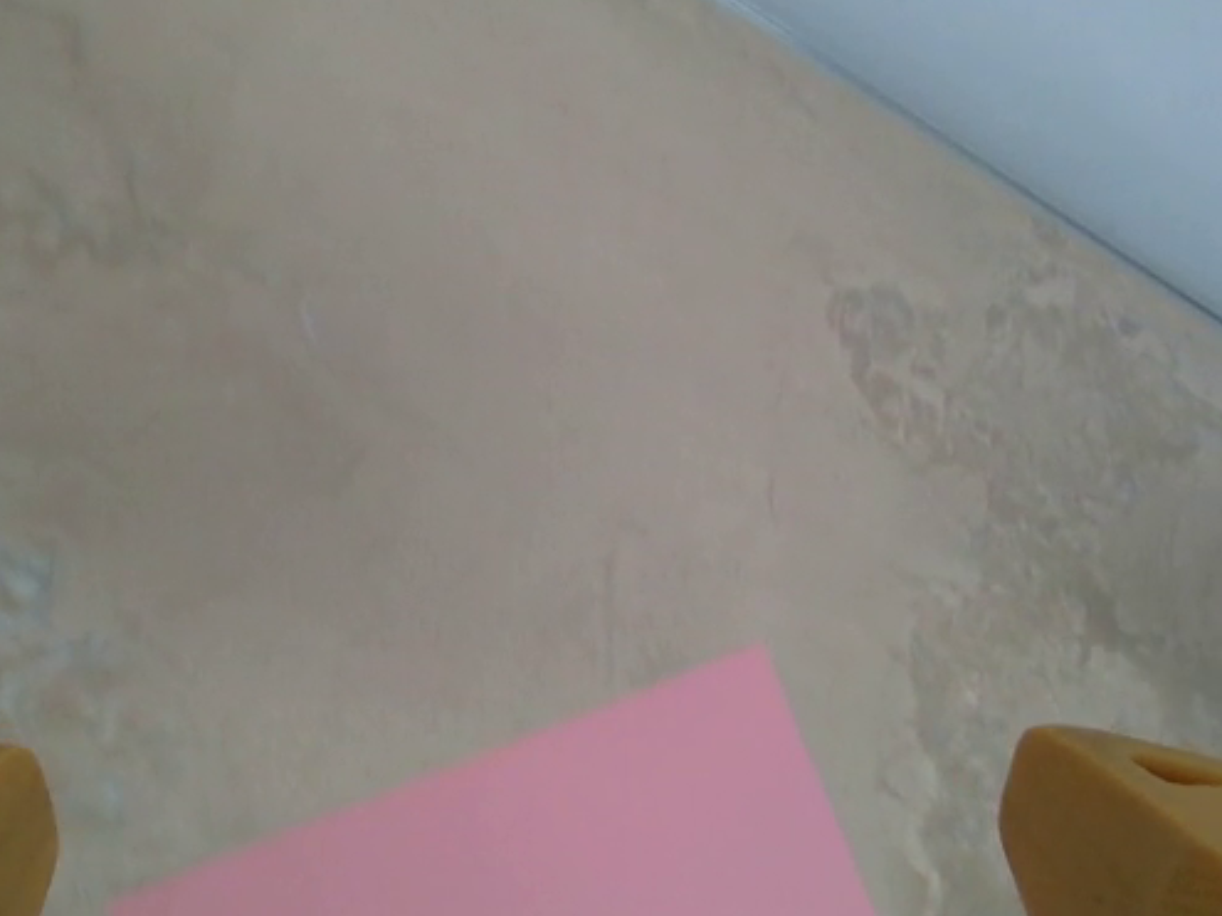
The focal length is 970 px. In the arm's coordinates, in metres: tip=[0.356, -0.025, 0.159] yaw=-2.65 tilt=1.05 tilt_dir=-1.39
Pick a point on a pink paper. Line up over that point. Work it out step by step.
Pink paper: pixel (635, 865)
Spot straight below the gripper: (200, 881)
Error right in the image ≈ 0.112 m
Error up in the image ≈ 0.009 m
Image right, in the arm's axes = (cos(yaw), sin(yaw)) = (cos(-2.65), sin(-2.65)) = (-0.882, -0.472)
Image up, in the arm's axes = (-sin(yaw), cos(yaw)) = (0.472, -0.882)
Move = error right × image right + error up × image up = 0.112 × (-0.882, -0.472) + 0.009 × (0.472, -0.882) = (-0.095, -0.061) m
Target = tip + move = (0.356, -0.025) + (-0.095, -0.061) = (0.261, -0.086) m
Distance to move = √((-0.095)² + (-0.061)²) = 0.113 m
Already lined up (within 0.02 m)? 0.113 ≥ 0.02, so no
